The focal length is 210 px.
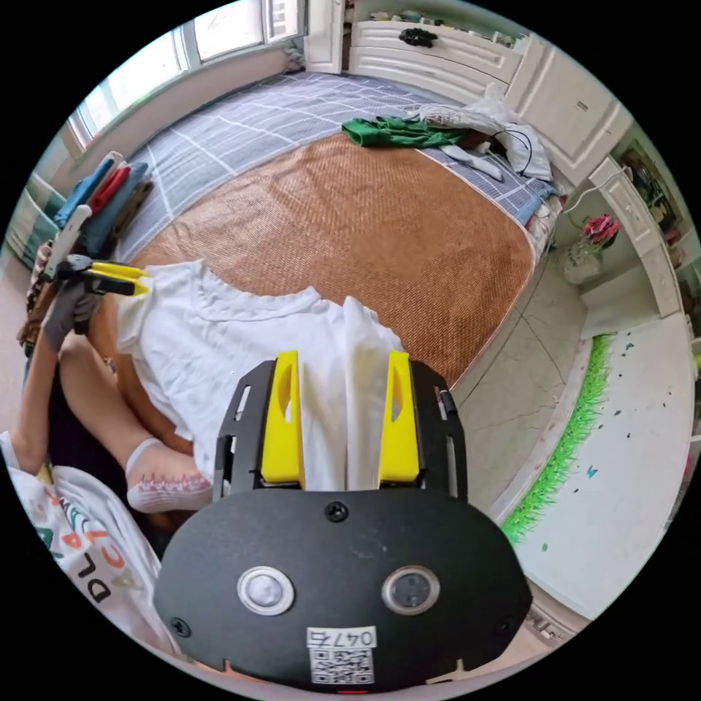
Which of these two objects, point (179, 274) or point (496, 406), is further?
point (496, 406)

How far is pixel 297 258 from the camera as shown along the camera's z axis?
1.285ft

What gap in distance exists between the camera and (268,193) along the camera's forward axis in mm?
426

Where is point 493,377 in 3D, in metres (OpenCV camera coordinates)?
(0.837, 0.120, 1.056)

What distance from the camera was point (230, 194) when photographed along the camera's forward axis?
1.383 feet

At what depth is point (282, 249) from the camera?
39.4 centimetres

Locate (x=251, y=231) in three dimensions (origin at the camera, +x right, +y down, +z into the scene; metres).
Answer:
(-0.239, -0.296, 0.399)

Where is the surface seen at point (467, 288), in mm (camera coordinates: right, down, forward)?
(257, -155, 404)

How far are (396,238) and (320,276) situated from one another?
20.0cm

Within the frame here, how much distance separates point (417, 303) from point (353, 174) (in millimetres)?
438

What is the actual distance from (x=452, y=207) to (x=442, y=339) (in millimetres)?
405

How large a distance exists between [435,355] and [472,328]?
0.113m

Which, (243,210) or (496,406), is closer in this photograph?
(243,210)

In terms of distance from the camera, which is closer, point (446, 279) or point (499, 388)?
point (446, 279)

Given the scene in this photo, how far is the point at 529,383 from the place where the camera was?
1.065m

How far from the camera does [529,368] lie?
1.081 metres

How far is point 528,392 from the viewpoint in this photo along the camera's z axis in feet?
3.463

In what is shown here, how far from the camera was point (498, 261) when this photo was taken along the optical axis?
1.409 ft

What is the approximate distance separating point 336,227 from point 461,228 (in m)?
0.327

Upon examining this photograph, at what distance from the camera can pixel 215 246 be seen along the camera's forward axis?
38.5 centimetres

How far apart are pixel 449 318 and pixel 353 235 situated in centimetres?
27.3
